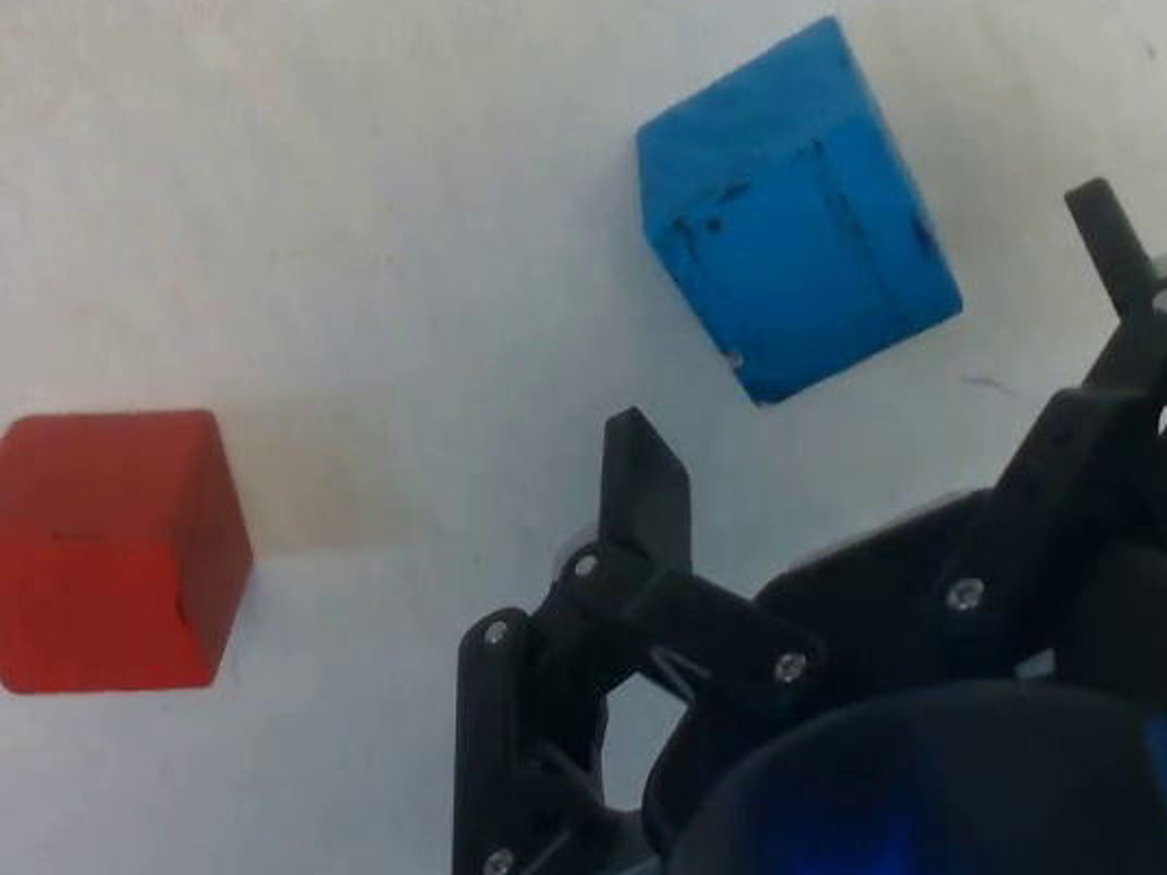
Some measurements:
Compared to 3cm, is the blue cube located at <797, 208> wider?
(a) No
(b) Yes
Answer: (b) Yes
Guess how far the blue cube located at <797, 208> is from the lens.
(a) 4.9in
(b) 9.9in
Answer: (b) 9.9in
